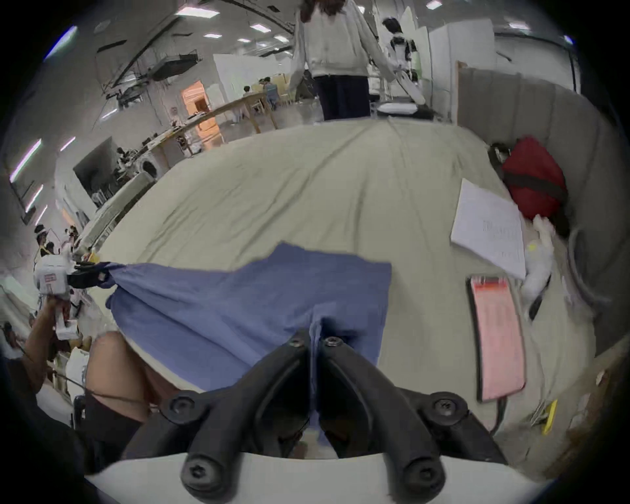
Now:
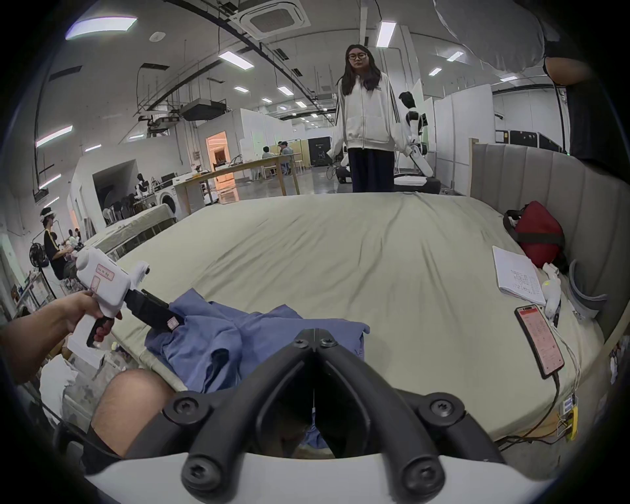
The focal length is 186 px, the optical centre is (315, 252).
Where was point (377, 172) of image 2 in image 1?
[347, 99]
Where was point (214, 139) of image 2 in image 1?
[190, 90]
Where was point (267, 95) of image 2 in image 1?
[243, 35]
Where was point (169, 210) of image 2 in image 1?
[148, 176]
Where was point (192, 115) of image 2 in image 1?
[162, 74]
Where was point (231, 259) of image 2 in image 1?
[174, 218]
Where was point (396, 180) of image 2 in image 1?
[381, 107]
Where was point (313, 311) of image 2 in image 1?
[210, 264]
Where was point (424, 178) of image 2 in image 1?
[415, 106]
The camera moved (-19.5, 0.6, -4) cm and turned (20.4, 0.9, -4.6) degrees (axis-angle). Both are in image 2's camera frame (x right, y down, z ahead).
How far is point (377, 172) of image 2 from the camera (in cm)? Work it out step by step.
In image 1: (347, 99)
Lens distortion: too large to triangulate
Depth ≈ 122.7 cm
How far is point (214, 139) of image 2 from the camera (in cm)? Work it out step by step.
In image 1: (190, 90)
Lens distortion: too large to triangulate
Depth ≈ 606.2 cm
